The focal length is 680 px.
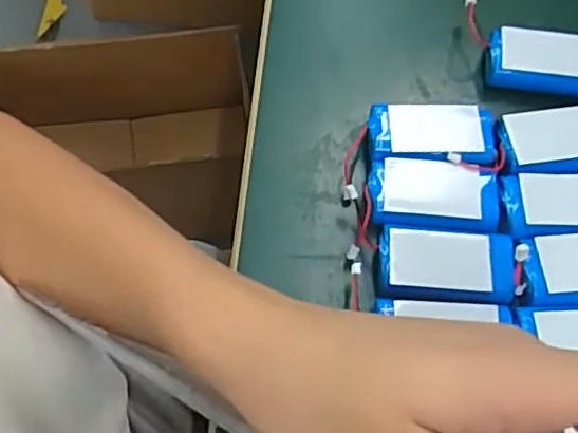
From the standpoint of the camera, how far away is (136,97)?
3.639ft

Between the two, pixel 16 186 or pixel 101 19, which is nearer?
pixel 16 186

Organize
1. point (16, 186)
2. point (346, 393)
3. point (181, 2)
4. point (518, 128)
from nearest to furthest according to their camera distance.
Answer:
point (346, 393) < point (16, 186) < point (518, 128) < point (181, 2)

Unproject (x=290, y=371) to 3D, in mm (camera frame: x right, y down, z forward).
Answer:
(0, 48, 211)

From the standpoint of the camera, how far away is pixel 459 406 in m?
0.19

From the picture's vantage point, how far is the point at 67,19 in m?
1.34

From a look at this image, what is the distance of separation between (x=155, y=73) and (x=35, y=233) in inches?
31.62

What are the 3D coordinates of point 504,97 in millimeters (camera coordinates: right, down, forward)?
(127, -70, 408)

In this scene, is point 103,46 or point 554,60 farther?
point 103,46

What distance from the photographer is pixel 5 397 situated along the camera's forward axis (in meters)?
0.31

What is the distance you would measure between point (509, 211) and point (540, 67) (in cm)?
9.7

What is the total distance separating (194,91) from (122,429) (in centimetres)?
75.0

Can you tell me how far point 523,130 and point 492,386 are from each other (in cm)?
22.3

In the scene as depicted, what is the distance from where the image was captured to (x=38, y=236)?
0.29m

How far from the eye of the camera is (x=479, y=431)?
19.0 centimetres

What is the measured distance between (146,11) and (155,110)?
10.65 inches

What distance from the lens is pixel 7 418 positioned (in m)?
0.32

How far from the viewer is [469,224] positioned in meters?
0.36

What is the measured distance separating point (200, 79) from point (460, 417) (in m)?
0.94

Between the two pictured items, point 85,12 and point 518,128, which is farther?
point 85,12

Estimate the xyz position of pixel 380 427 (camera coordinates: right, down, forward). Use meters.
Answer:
(0.026, 0.059, 0.193)

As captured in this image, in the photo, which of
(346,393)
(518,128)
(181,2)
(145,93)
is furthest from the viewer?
(181,2)

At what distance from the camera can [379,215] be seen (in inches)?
14.43
